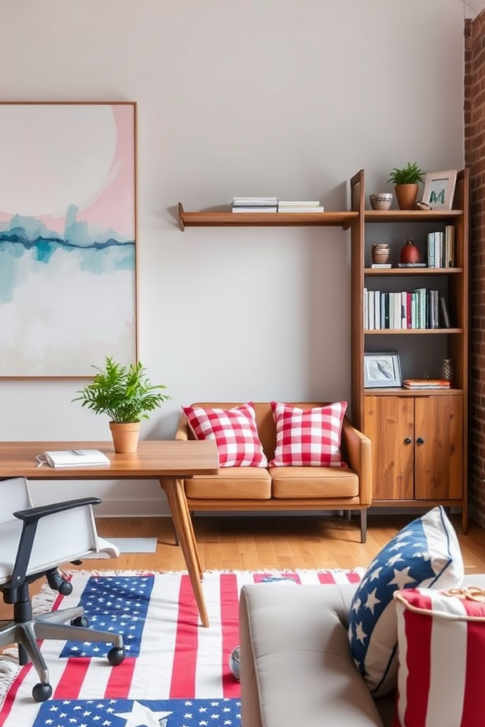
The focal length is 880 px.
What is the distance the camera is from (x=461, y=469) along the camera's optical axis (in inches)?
201

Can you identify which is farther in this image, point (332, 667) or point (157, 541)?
point (157, 541)

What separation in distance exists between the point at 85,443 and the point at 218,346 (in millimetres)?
1511

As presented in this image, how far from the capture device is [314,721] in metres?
1.46

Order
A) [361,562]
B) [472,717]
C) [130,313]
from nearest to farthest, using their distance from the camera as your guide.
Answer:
1. [472,717]
2. [361,562]
3. [130,313]

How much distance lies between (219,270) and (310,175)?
0.80m

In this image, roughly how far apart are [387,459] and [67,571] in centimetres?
195

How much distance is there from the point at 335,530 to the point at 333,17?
121 inches

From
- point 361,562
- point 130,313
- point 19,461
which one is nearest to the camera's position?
point 19,461

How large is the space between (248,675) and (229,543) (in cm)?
302

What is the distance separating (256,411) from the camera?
5331 mm

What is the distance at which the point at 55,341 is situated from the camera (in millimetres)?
5264

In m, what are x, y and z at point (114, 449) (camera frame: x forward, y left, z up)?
(3.91, 0.58, -0.39)

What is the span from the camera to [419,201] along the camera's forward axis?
5.26 meters

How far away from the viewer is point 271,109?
5.36 metres

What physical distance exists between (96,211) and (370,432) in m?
2.09

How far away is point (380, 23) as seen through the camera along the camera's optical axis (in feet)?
17.6

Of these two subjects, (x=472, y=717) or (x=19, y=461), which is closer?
(x=472, y=717)

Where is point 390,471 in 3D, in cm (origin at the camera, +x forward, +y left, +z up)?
(510, -86, -63)

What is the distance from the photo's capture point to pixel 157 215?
5.34 meters

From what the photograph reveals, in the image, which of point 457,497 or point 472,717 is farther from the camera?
point 457,497

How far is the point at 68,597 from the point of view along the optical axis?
386 centimetres

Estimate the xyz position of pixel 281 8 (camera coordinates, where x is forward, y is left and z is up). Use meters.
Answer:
(5.34, -0.23, 2.13)
